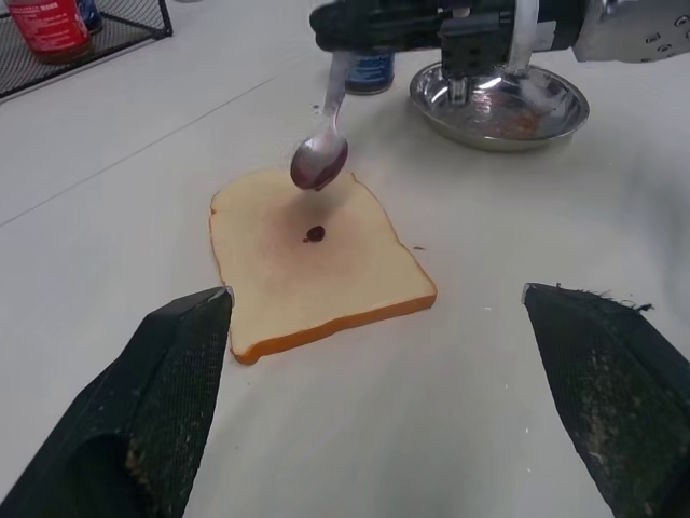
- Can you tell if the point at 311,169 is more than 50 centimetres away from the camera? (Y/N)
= N
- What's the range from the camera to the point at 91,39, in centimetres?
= 50.9
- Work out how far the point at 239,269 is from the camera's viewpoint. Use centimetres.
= 25.2
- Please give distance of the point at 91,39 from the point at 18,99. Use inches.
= 5.4
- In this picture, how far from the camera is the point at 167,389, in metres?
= 0.066
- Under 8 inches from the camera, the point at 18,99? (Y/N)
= N
